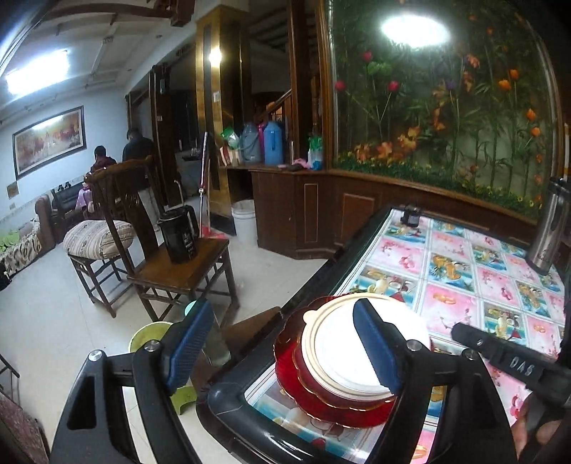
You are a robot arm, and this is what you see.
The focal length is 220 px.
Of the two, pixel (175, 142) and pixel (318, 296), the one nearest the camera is pixel (318, 296).
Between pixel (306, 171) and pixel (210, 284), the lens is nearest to pixel (210, 284).
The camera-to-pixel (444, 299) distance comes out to 33 centimetres.
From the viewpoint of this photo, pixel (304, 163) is 153 centimetres away.
